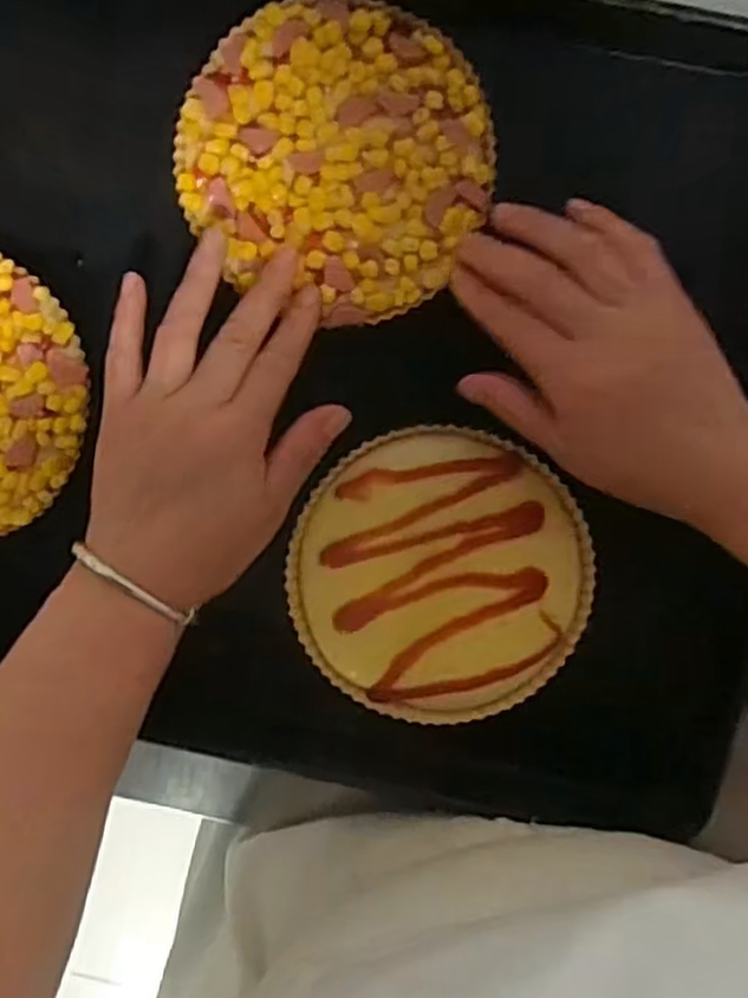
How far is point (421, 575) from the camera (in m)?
0.414
